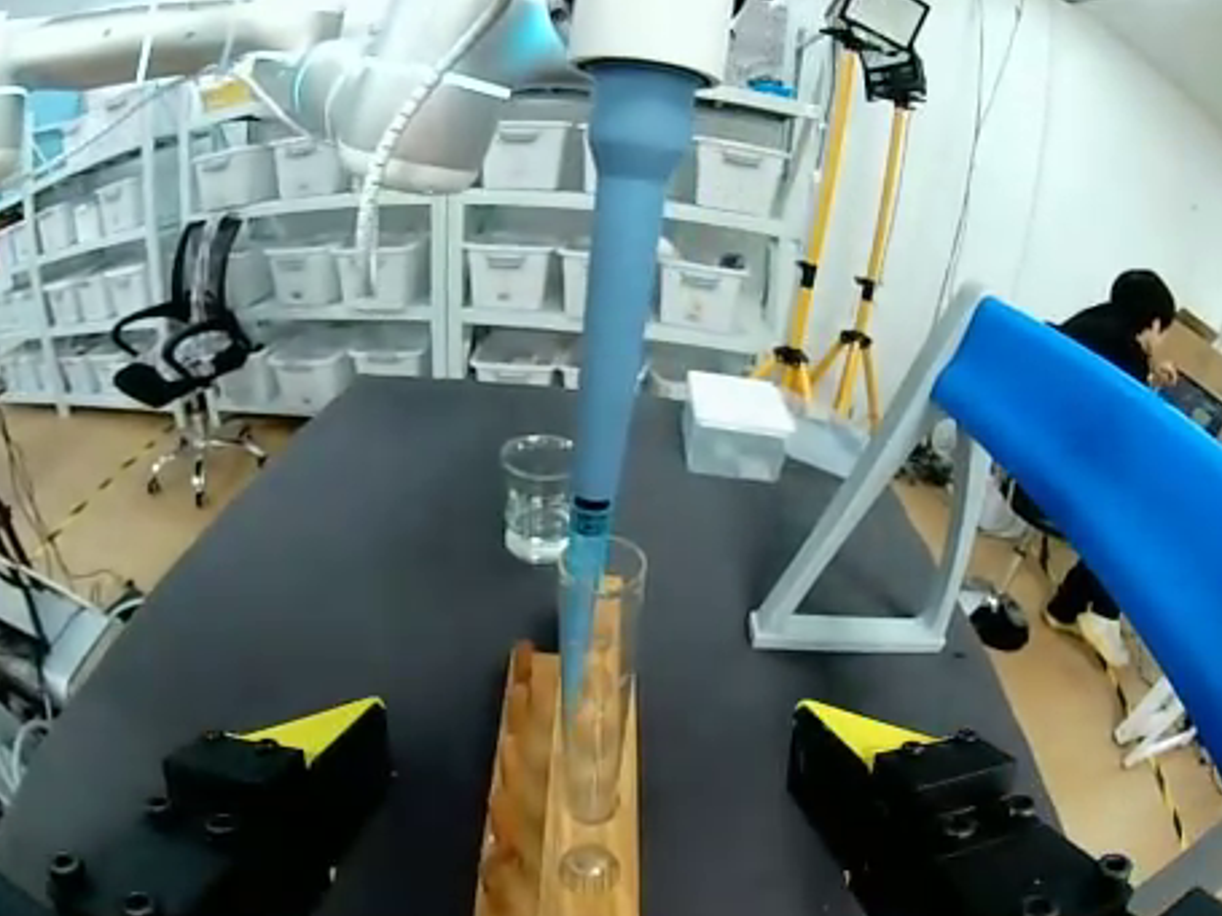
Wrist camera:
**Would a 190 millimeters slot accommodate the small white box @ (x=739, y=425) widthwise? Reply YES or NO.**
YES.

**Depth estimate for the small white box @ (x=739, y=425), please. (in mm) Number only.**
550

